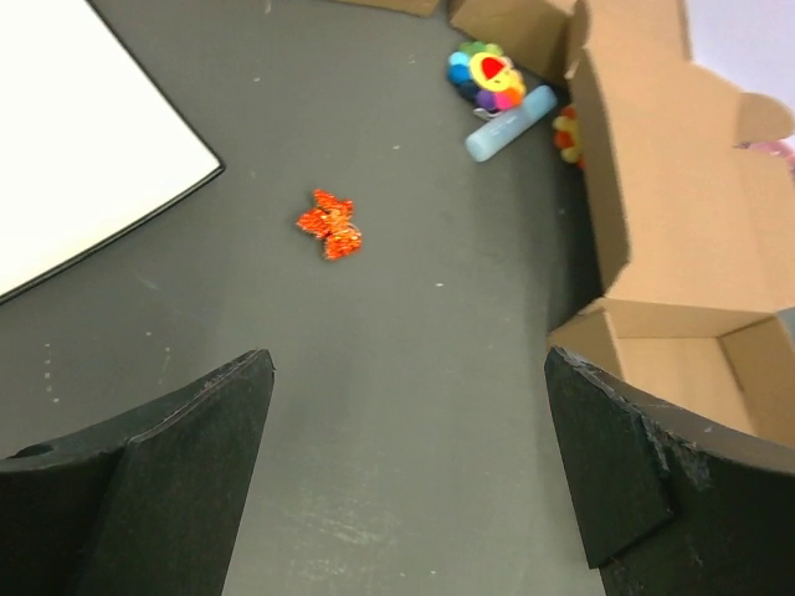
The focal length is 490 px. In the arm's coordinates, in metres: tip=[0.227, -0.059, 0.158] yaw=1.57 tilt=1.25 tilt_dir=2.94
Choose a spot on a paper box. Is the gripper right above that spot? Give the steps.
Paper box: pixel (693, 211)
Spot straight below the gripper: (274, 404)
Error right in the image: about 0.325 m
Error up in the image: about 0.172 m
Image right, in the arm's axes = (cos(yaw), sin(yaw)) = (cos(1.57), sin(1.57)) = (0.001, 1.000)
Image up, in the arm's axes = (-sin(yaw), cos(yaw)) = (-1.000, 0.001)
Move = error right * image right + error up * image up = 0.325 * (0.001, 1.000) + 0.172 * (-1.000, 0.001) = (-0.172, 0.325) m
Target = tip + move = (0.227, -0.059) + (-0.172, 0.325) = (0.055, 0.266) m
Distance to move = sqrt((-0.172)^2 + 0.325^2) = 0.368 m
Lined up (within 0.02 m)? 0.368 >= 0.02, so no
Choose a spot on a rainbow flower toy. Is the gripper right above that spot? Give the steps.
Rainbow flower toy: pixel (485, 75)
Spot straight below the gripper: (274, 404)
Error right in the image: about 0.144 m
Error up in the image: about 0.273 m
Image right, in the arm's axes = (cos(yaw), sin(yaw)) = (cos(1.57), sin(1.57)) = (0.001, 1.000)
Image up, in the arm's axes = (-sin(yaw), cos(yaw)) = (-1.000, 0.001)
Move = error right * image right + error up * image up = 0.144 * (0.001, 1.000) + 0.273 * (-1.000, 0.001) = (-0.273, 0.144) m
Target = tip + move = (0.227, -0.059) + (-0.273, 0.144) = (-0.046, 0.085) m
Distance to move = sqrt((-0.273)^2 + 0.144^2) = 0.309 m
Lined up (within 0.02 m)? 0.309 >= 0.02, so no
